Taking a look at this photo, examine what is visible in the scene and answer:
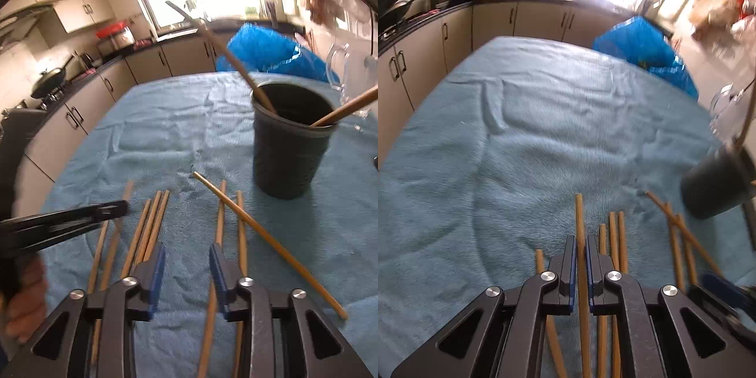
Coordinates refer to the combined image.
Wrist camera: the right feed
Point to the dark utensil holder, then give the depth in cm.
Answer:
(717, 185), 14.7 cm

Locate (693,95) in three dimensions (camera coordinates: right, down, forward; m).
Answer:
(0.485, -0.376, 0.498)

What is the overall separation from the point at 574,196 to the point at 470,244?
103 mm

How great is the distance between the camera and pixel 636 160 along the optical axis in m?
0.206

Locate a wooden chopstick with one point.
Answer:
[579,221]

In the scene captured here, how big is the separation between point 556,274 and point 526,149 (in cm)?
13.1

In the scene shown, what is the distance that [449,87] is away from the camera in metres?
0.193

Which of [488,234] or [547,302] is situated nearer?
[547,302]

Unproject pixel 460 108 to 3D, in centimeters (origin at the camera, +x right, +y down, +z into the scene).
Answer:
(-13.7, -10.2, 18.1)

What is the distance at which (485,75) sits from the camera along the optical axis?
218 mm

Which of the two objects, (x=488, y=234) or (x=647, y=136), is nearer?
(x=488, y=234)

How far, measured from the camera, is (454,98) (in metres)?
0.186

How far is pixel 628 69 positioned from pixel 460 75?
0.350 m

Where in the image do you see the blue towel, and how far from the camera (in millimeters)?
(524, 151), 175 millimeters

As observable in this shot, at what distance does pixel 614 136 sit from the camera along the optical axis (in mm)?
214

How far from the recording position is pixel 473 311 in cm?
5.2

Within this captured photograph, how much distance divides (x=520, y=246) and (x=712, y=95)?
89.8cm

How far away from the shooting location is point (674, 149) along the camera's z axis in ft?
0.780

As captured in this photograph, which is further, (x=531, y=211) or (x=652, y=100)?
(x=652, y=100)

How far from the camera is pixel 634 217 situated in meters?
0.172
